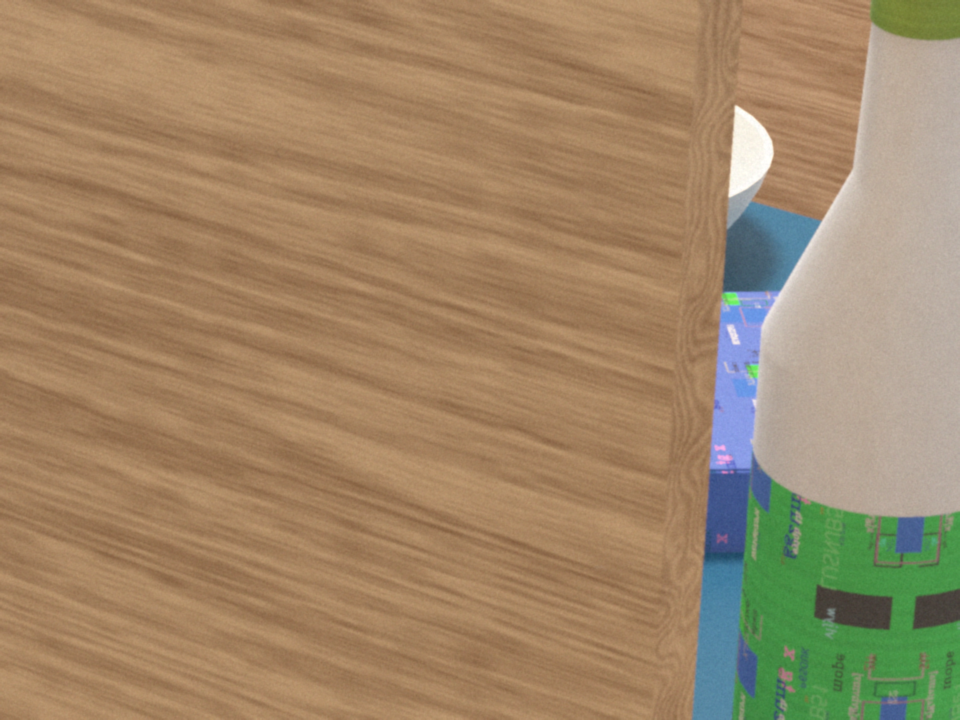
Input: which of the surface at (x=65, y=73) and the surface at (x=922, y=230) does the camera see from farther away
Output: the surface at (x=922, y=230)
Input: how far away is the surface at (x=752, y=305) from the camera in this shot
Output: approx. 1.63 metres
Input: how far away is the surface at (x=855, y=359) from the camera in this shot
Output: approx. 1.23 metres
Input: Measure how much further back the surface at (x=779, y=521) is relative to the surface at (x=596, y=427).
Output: approx. 0.30 metres
